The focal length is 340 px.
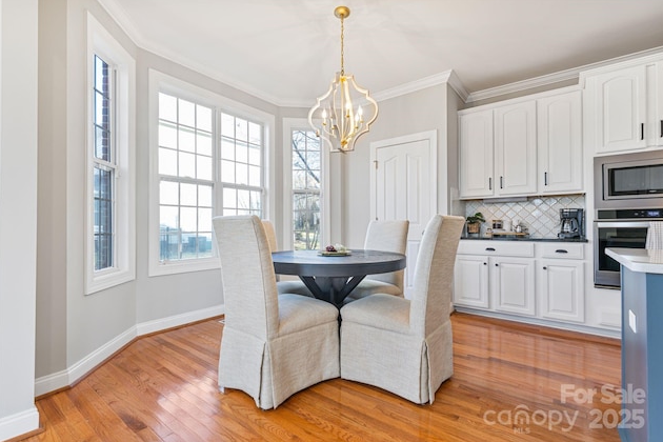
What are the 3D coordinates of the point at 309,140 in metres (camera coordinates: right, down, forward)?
(-0.30, -1.12, 4.74)

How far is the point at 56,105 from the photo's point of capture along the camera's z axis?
2107mm

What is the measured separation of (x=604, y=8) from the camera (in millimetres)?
2659

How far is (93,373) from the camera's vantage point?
2.35 metres

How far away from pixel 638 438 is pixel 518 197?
292 cm

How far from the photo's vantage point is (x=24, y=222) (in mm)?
1693

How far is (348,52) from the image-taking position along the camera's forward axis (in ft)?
10.9

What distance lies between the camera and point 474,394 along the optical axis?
2.02m

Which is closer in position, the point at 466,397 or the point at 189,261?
the point at 466,397

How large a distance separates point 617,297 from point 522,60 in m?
2.43

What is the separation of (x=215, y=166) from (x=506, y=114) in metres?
3.29

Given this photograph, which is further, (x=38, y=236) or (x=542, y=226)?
(x=542, y=226)

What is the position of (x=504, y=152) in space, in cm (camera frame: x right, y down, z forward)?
(193, -77, 379)

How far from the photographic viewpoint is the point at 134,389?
83.0 inches

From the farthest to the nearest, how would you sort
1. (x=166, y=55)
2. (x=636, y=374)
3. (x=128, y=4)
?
1. (x=166, y=55)
2. (x=128, y=4)
3. (x=636, y=374)

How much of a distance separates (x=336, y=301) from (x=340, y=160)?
8.54 ft

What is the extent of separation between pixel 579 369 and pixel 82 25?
415cm

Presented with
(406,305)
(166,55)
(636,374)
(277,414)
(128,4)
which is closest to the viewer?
(636,374)

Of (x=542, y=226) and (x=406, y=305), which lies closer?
(x=406, y=305)

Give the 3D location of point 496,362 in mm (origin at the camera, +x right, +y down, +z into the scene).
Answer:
(1206, 1036, 2488)

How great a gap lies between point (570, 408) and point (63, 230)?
3173mm

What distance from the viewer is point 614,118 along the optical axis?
3.08 metres

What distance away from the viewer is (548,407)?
74.1 inches
